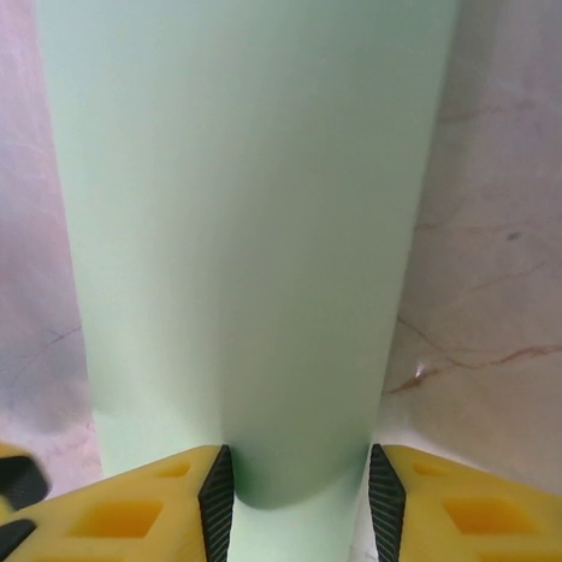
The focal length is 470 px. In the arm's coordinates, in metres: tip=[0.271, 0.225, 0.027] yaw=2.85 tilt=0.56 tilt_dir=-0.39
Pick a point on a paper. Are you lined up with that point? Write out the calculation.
Paper: at (243, 138)
Spot straight below the gripper: (333, 428)
Gap right in the picture ≈ -0.019 m
Gap up in the picture ≈ 0.060 m
Picture right, in the arm's axes = (cos(yaw), sin(yaw)) = (cos(2.85), sin(2.85)) = (-0.958, 0.287)
Picture up, in the arm's axes = (-sin(yaw), cos(yaw)) = (-0.287, -0.958)
Move = gap right × picture right + gap up × picture up = -0.019 × (-0.958, 0.287) + 0.060 × (-0.287, -0.958) = (0.001, -0.063) m
Goal = tip + move = (0.271, 0.225) + (0.001, -0.063) = (0.272, 0.162) m
Distance to move = √(0.001² + (-0.063)²) = 0.063 m
Lined up (within 0.02 m)? 0.063 ≥ 0.02, so no
